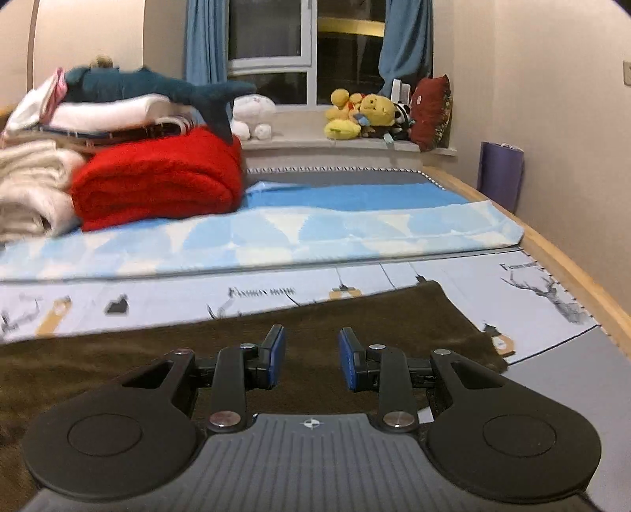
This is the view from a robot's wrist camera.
Compute the norm of the vector from the red blanket seen at 157,184 to the printed bedsheet seen at 157,299. (in mm)
405 millimetres.
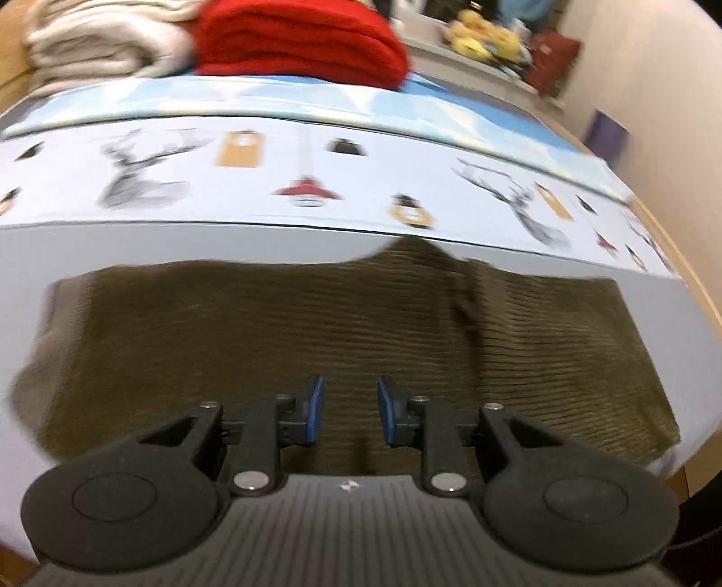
Compute the norm of the vector from the folded red blanket seen at 297,40 to the olive-brown ribbed pants seen at 315,325. (in mm)
766 millimetres.
